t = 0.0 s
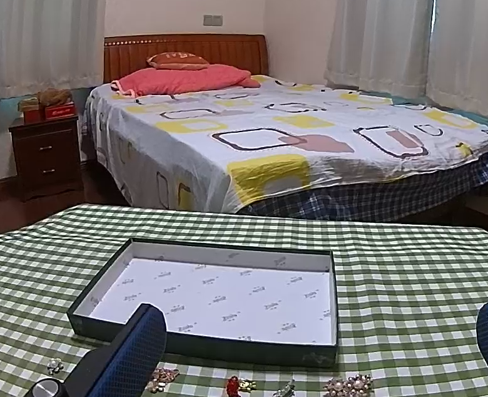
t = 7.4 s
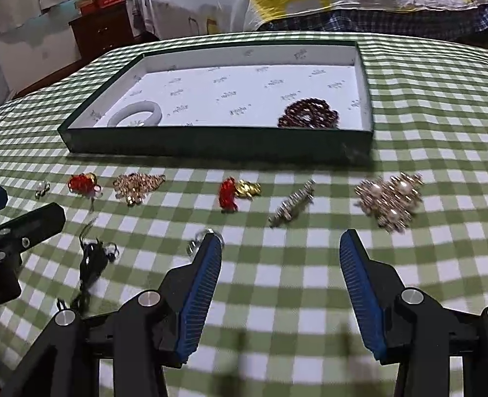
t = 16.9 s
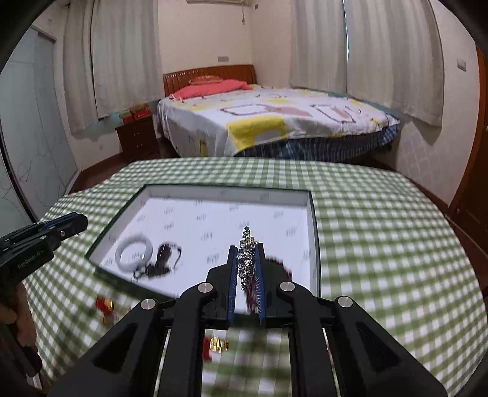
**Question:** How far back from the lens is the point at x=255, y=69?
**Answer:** It's 7.6 ft away.

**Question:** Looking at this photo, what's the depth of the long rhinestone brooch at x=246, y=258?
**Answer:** Roughly 0.4 ft.

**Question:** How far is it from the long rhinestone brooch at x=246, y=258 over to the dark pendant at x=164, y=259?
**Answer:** I get 0.6 ft.

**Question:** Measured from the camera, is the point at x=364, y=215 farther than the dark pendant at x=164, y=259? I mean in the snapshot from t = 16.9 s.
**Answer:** Yes.

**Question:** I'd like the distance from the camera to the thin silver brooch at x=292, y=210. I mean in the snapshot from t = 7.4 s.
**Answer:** 0.7 ft, roughly.

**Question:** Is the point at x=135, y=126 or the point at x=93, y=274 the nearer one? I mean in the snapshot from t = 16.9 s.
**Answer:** It's the point at x=93, y=274.

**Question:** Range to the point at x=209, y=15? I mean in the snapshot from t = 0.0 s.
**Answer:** Depth: 9.3 ft.

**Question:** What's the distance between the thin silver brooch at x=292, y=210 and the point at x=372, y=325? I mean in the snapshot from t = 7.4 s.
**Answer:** Just about 0.5 ft.

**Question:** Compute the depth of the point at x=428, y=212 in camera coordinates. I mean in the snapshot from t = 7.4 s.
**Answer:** I'd say 0.6 ft.

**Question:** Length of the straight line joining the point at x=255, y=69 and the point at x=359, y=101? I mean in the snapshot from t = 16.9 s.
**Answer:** I'd say 5.9 ft.

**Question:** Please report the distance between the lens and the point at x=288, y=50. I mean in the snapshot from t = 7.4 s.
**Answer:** Depth: 1.2 ft.

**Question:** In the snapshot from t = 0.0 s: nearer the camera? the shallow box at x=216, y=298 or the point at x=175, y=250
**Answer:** It's the shallow box at x=216, y=298.

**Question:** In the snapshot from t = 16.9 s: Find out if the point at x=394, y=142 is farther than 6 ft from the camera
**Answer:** No.

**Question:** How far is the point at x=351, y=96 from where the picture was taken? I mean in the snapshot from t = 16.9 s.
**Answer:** 4.2 ft or so.

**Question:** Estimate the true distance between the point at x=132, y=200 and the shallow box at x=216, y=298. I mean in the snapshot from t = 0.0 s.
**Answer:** Just about 3.9 ft.

